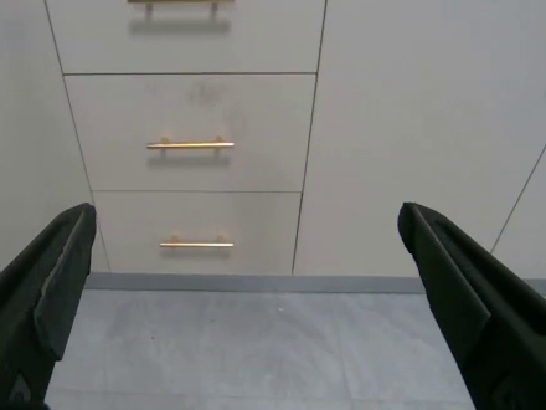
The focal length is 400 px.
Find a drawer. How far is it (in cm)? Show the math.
Location: (118, 36)
Opposite edges: (55, 36), (320, 36)
Size in pixels = 320 − 55 = 265 px
Real size ≈ 40.8 cm
Distance from the camera = focal length × real size / size in pixels = 400 × 40.8 / 265 = 61.6 cm
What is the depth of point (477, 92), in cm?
66.8
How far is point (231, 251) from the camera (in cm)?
90.5
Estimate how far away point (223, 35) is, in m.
0.61
